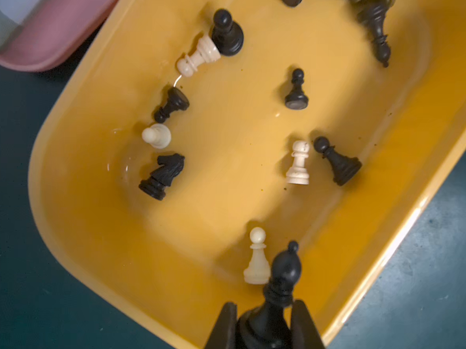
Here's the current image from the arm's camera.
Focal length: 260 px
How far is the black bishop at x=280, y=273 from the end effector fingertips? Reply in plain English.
Looks like 2.4 centimeters.
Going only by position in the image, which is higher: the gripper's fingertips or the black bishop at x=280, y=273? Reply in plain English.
The black bishop at x=280, y=273 is higher in the image.
